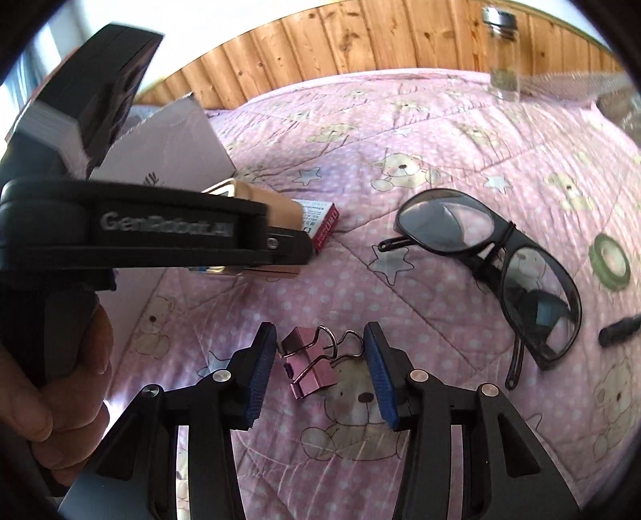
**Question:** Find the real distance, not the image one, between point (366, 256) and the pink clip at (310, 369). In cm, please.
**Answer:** 7.9 cm

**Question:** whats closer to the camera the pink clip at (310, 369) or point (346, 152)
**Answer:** the pink clip at (310, 369)

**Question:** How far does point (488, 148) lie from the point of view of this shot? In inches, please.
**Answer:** 7.4 in

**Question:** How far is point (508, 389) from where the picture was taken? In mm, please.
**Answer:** 82 mm

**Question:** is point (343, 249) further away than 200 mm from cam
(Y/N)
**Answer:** N

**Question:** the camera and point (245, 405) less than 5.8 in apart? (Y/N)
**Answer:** Y

